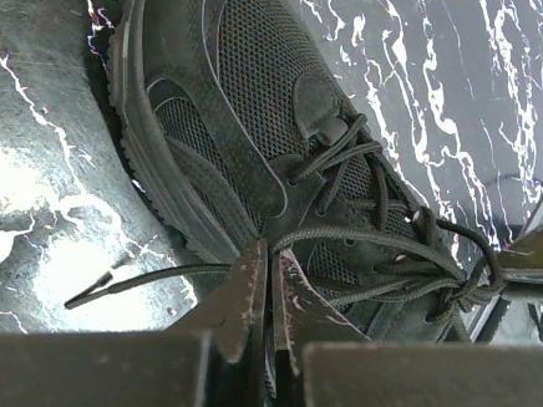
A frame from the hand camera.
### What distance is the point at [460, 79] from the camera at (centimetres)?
approx. 40.6 cm

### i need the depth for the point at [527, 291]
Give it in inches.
approx. 8.2 in

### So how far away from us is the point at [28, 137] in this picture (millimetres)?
approx. 187 mm

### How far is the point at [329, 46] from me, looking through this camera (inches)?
approx. 11.7 in

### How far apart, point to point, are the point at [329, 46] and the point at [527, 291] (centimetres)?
approx. 17.8 cm

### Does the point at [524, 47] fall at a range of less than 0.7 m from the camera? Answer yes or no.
yes

